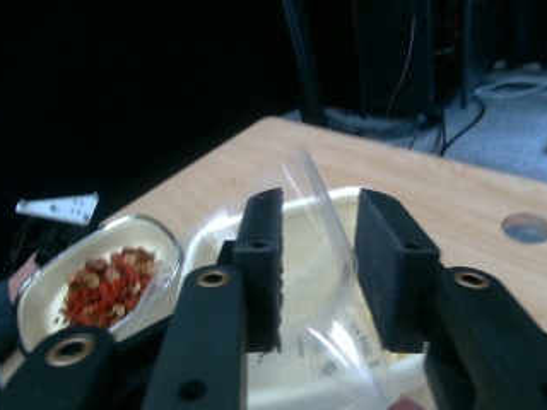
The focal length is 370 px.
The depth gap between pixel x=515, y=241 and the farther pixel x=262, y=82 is 4 feet.
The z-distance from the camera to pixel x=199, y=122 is 5 feet.
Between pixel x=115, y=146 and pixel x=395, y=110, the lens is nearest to pixel x=115, y=146.
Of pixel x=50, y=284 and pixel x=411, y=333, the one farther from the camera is pixel x=50, y=284.
